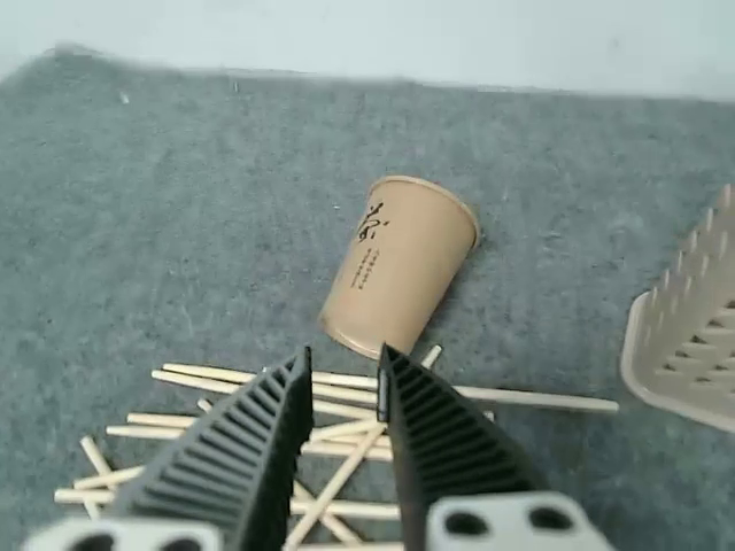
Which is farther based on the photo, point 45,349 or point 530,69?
point 530,69

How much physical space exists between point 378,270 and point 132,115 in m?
0.29

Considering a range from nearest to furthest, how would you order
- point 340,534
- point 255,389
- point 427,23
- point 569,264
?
point 255,389 → point 340,534 → point 569,264 → point 427,23

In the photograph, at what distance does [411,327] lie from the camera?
0.873 feet

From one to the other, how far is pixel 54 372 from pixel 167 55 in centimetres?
31.2

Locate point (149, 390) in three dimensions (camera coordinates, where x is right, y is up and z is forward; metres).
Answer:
(-0.123, -0.063, 0.296)

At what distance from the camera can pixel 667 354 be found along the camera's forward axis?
0.23 meters

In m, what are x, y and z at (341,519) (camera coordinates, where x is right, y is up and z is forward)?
(-0.012, -0.115, 0.248)

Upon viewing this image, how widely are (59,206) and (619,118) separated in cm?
41.1

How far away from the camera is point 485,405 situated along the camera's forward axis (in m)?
0.27

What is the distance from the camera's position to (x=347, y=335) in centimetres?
27.7

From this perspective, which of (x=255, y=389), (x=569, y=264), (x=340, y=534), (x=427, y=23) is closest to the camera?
(x=255, y=389)

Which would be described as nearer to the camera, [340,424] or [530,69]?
[340,424]

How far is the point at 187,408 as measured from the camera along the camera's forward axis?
28.8 cm

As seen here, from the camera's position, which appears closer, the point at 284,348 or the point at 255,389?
the point at 255,389

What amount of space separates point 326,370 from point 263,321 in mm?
53

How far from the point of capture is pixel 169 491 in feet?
0.27

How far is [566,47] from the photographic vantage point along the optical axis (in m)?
0.41

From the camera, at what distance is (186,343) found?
0.31 metres

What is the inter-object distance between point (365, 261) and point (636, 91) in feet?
0.98

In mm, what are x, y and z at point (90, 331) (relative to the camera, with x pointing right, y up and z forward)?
(-170, -32, 322)

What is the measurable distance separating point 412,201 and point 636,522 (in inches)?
7.28

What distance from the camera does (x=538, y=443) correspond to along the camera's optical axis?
0.26 m
